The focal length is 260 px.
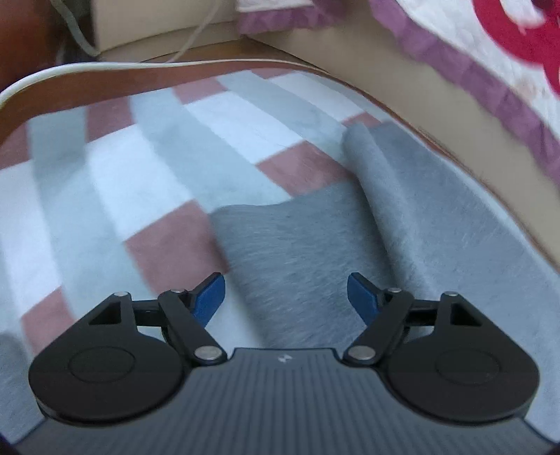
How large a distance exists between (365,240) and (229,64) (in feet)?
1.14

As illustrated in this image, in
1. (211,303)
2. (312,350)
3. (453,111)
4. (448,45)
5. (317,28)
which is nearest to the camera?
(312,350)

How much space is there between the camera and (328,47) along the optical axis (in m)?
0.37

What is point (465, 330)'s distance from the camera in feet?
0.20

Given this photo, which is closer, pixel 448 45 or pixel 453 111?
pixel 448 45

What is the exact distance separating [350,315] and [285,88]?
310 millimetres

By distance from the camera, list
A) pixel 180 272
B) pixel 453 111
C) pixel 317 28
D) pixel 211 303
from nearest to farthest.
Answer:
pixel 211 303 → pixel 180 272 → pixel 453 111 → pixel 317 28

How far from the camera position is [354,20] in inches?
12.05

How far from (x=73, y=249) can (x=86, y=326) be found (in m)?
0.14

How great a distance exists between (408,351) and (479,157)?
0.35 m

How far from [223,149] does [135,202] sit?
0.329 feet

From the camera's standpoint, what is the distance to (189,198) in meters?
0.21

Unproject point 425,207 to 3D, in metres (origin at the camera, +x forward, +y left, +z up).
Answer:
(0.224, -0.135, 0.011)

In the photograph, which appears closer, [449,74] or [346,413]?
[346,413]

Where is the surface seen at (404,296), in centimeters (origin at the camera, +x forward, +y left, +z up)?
(9.2, -4.7, -3.0)

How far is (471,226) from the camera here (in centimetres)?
22.1

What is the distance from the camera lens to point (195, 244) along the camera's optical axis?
7.33 inches

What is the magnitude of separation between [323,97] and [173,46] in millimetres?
317

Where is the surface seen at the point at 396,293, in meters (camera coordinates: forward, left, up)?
(0.097, -0.045, -0.030)

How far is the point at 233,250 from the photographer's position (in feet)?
0.57

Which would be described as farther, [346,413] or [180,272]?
[180,272]

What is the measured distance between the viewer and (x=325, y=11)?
12.16 inches

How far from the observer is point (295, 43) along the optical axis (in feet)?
1.34
